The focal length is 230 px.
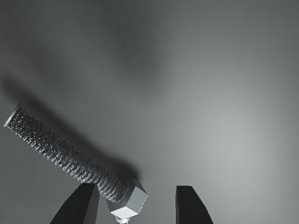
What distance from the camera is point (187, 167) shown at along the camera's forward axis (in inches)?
5.63

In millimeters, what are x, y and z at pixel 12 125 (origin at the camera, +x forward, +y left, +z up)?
(106, 72, -5)

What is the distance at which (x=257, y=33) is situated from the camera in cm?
9.0

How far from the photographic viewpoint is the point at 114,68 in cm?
10.5

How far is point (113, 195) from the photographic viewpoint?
0.436 feet

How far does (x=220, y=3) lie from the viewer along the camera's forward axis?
0.084 metres

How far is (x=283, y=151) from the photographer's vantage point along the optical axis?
130mm

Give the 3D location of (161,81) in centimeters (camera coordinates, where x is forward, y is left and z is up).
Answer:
(10.8, -0.6, 1.5)

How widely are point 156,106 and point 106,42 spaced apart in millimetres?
41

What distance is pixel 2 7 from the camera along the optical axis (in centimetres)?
8.6

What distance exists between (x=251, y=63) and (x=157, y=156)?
77 mm

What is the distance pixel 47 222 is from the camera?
0.211 meters

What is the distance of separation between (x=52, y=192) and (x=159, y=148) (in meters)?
0.105

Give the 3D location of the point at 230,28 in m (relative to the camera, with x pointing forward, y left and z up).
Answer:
(0.090, -0.034, 0.037)

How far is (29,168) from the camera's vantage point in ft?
0.505
